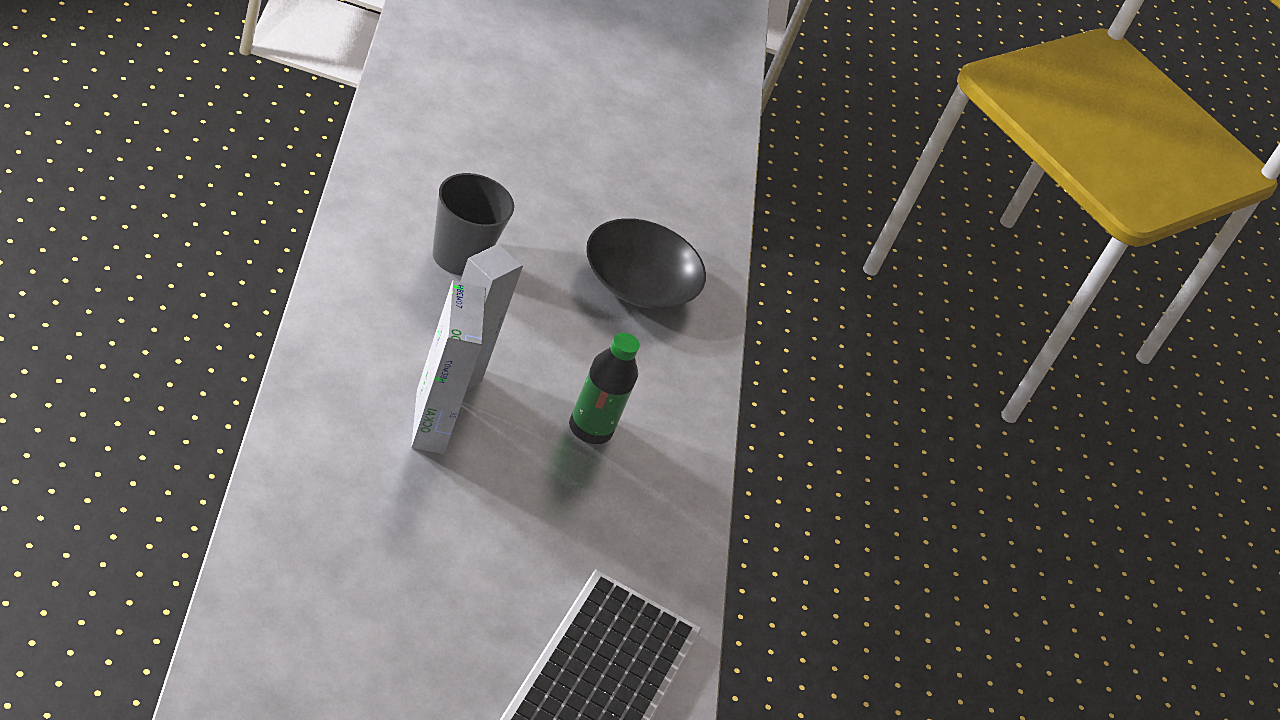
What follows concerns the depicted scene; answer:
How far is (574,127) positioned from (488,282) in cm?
57.8

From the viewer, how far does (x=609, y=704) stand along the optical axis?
2.005 metres

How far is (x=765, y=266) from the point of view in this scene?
353.4 cm

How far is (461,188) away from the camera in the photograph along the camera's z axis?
2.385 meters

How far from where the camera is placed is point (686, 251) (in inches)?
98.61

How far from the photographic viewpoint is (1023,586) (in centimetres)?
317.6

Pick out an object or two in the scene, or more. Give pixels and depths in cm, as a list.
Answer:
- bowl (645, 263): 250.2 cm
- cup (468, 219): 241.6 cm

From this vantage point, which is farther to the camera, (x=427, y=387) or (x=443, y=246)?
(x=443, y=246)

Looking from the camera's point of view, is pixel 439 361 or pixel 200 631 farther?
pixel 439 361

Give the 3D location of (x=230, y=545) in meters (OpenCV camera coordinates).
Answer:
(-0.415, 0.188, 2.019)

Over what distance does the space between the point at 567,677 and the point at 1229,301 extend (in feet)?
7.464

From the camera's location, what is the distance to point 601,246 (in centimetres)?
247.9

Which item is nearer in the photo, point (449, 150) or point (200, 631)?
point (200, 631)

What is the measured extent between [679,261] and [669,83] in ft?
1.266

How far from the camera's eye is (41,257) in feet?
9.965

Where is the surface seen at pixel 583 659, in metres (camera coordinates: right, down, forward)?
(-0.058, 0.305, 2.030)

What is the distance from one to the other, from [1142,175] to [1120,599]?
68.9 cm

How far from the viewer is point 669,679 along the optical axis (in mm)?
2049
